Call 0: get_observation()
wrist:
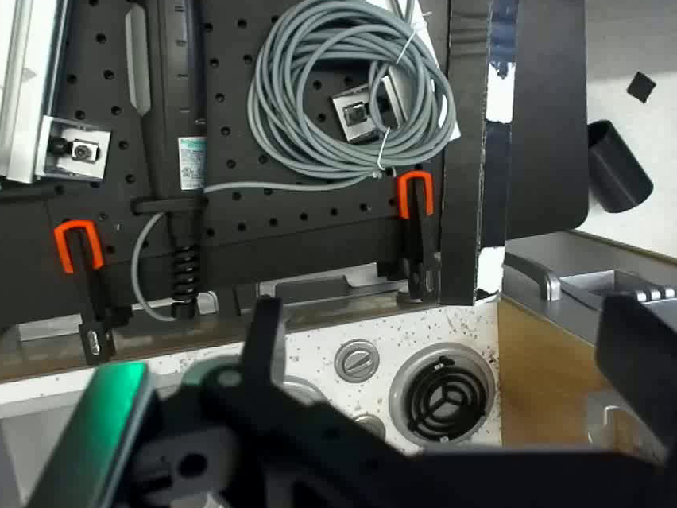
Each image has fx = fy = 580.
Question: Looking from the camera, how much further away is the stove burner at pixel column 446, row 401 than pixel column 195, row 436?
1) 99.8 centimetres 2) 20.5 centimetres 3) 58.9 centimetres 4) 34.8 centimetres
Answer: 3

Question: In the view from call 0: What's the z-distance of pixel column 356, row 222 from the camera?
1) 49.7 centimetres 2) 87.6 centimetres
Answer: 1

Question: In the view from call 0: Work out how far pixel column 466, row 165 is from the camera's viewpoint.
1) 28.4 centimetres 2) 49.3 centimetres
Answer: 2

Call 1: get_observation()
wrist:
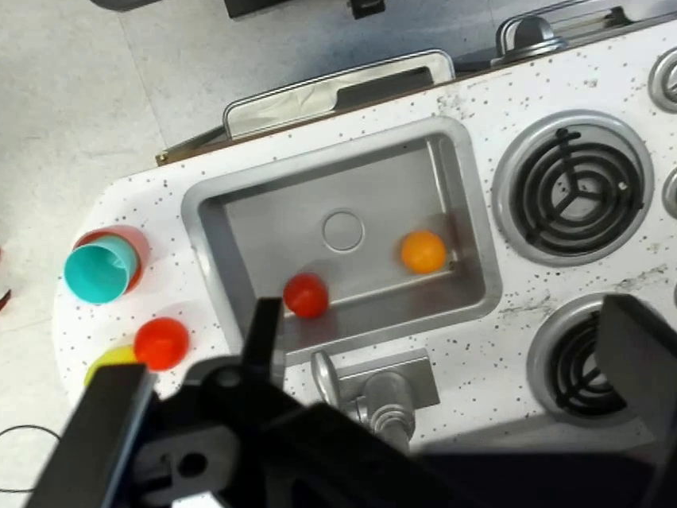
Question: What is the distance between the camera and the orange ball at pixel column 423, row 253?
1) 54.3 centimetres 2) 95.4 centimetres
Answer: 1

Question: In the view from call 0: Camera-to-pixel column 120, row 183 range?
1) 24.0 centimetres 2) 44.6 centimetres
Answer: 2

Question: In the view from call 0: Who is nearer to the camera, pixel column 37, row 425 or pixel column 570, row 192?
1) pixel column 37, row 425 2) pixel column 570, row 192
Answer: 2

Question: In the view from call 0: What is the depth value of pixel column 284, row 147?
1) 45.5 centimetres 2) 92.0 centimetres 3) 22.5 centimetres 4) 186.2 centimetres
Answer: 1

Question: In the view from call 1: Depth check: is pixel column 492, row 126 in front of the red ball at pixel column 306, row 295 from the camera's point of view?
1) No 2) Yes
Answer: 2

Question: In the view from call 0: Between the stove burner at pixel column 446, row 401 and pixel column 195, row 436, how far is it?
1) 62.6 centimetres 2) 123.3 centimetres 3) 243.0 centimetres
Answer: 1

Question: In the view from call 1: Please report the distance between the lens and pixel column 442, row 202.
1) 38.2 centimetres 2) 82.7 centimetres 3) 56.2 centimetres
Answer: 3

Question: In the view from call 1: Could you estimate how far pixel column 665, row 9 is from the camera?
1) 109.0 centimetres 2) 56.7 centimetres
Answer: 2

